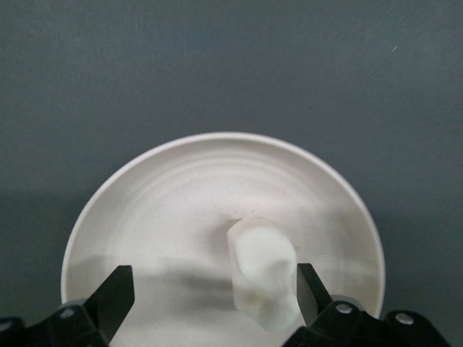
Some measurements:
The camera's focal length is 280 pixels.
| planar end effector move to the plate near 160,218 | left by 3.8 cm, then up by 3.2 cm |
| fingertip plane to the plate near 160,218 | 2.5 cm |
